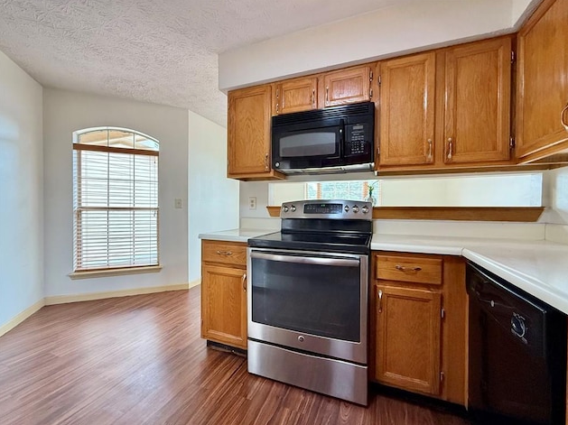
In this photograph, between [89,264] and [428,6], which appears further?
[89,264]

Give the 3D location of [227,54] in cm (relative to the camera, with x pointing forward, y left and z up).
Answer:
(221, 46, 130)

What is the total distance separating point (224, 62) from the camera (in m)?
2.22

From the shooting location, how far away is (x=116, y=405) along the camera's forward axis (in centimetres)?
150

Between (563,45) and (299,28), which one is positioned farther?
(299,28)

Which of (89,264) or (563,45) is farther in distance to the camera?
(89,264)

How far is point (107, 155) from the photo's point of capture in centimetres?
326

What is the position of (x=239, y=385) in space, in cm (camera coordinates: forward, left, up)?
(169, 28, -108)

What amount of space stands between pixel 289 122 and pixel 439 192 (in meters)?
1.24

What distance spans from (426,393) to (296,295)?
880mm

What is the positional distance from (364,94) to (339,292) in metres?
1.32

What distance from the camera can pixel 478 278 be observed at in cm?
120

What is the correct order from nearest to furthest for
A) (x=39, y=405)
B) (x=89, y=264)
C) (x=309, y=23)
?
(x=39, y=405), (x=309, y=23), (x=89, y=264)

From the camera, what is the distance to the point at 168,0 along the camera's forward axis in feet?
5.41

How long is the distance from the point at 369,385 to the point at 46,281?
349cm

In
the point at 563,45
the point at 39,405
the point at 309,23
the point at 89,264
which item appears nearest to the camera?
the point at 563,45

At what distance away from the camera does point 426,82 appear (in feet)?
5.53

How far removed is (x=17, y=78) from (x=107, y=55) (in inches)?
39.4

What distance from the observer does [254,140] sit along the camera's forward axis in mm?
2165

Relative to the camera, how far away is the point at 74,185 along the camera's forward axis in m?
3.13

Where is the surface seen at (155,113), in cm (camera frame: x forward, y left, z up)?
(345, 164, 127)

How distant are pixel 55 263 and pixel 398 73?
3874mm

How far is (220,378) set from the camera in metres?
1.76
